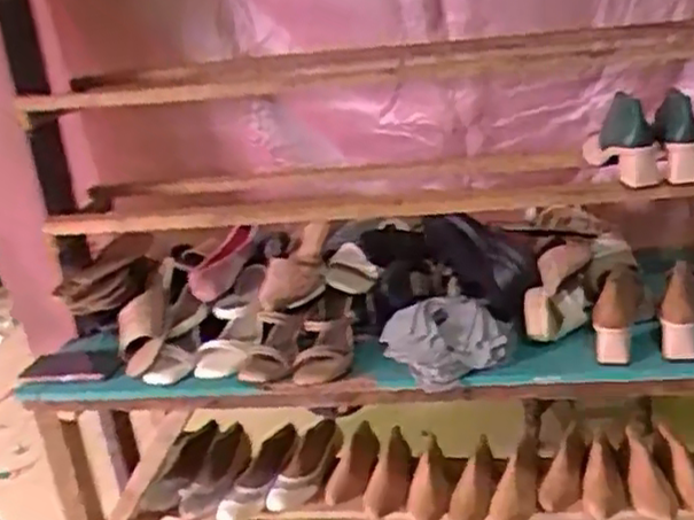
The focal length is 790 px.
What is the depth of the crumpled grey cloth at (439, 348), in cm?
125.6
